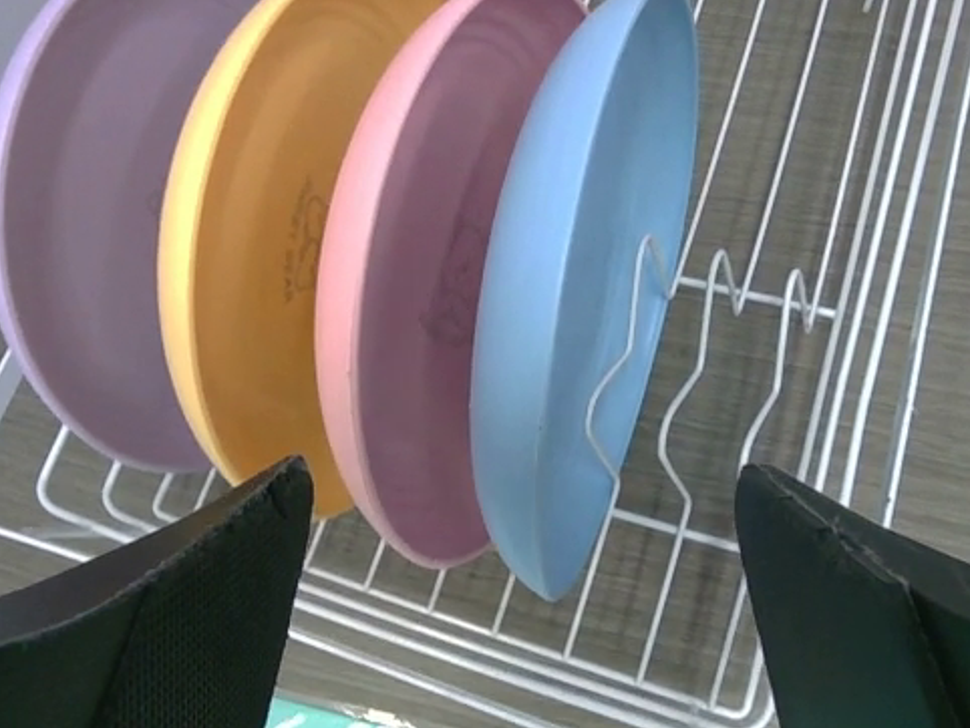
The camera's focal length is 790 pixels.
With the gripper as reference, the lavender plate at <85, 202> sits to the left.
Measured from the camera, the lavender plate at <85, 202> is 23.6 cm away.
